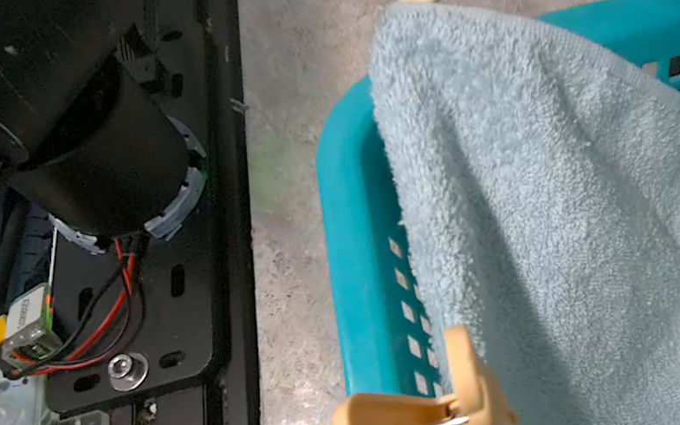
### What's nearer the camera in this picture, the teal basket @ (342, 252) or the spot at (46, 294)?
The teal basket @ (342, 252).

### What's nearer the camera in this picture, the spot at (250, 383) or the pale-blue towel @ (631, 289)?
The pale-blue towel @ (631, 289).

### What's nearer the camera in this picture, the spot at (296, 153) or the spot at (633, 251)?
The spot at (633, 251).

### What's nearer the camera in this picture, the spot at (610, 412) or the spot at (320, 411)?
The spot at (610, 412).

